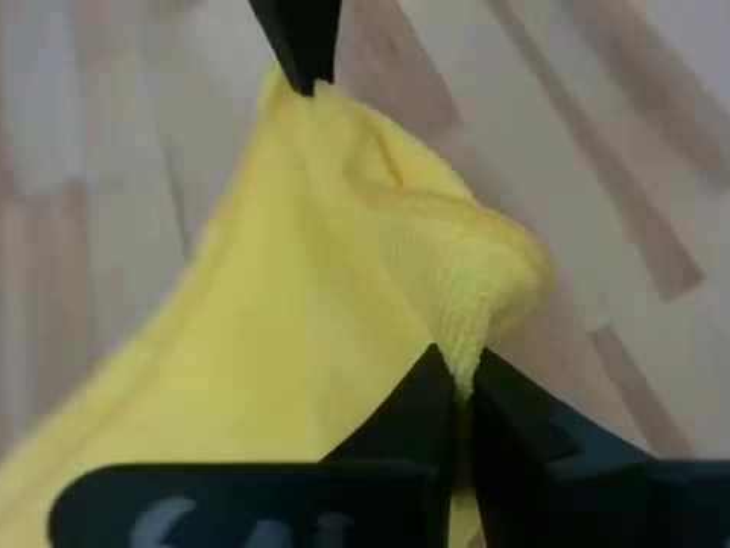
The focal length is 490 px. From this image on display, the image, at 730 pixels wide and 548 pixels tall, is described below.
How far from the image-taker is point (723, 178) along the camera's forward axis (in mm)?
162

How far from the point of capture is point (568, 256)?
0.17 metres

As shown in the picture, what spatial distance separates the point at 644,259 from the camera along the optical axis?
0.527 ft

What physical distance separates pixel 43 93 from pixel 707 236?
0.33 metres

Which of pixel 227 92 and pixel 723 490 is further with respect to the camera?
pixel 227 92

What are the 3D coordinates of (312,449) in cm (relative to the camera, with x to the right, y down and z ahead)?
(-1.7, 5.8, 16.4)

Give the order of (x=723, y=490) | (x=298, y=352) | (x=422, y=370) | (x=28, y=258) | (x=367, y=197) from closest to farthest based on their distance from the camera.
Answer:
(x=723, y=490), (x=422, y=370), (x=367, y=197), (x=298, y=352), (x=28, y=258)

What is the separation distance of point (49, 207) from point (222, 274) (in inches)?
4.71

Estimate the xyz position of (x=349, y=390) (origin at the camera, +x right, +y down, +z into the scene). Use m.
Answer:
(-0.005, 0.039, 0.164)

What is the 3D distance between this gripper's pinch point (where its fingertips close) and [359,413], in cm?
6.1

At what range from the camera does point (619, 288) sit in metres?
0.16

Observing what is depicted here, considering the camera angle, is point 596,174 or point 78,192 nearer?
point 596,174

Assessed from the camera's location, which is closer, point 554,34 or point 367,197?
point 367,197

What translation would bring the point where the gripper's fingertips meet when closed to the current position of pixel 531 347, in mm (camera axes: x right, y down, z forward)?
(36, 5, 53)

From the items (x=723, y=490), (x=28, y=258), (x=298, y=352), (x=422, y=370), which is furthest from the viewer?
(x=28, y=258)

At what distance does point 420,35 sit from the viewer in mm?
226

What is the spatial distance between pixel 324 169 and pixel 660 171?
0.12 m

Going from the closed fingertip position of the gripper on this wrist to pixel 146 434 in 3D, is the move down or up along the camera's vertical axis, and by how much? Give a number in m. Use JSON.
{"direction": "down", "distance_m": 0.038}

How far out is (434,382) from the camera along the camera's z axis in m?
0.08

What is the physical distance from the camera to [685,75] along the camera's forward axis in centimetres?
18.0

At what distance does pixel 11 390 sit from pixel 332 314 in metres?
0.15

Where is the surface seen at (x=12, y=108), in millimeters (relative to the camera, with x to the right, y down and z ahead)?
(-196, -92, 292)

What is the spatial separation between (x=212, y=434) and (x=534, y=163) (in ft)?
0.51

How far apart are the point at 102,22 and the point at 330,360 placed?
26.0cm

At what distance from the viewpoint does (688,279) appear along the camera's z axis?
154mm

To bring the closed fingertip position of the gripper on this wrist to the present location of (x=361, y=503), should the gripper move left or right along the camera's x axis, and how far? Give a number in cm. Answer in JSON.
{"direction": "left", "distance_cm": 2.0}

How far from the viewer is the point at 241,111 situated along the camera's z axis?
0.787ft
